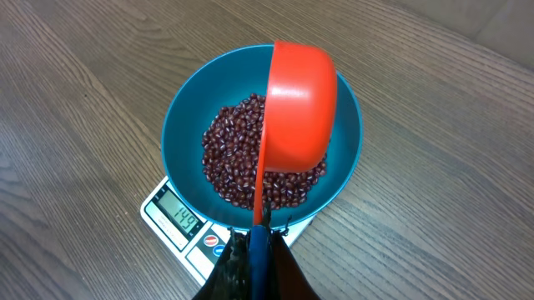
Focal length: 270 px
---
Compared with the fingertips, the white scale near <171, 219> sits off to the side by 10cm to the left.
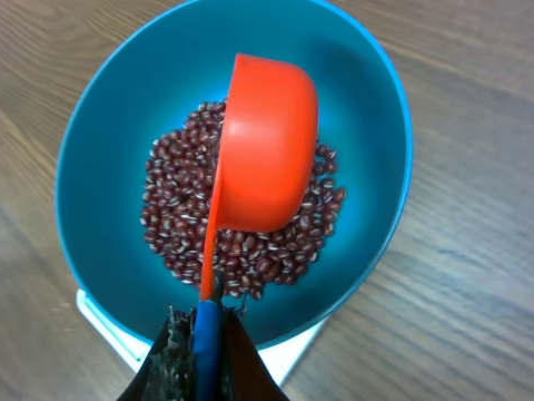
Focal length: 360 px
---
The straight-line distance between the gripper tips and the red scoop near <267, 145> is 5cm.
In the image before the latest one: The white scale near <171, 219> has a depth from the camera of 30cm.
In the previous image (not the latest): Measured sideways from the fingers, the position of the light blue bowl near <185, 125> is 8cm to the left.
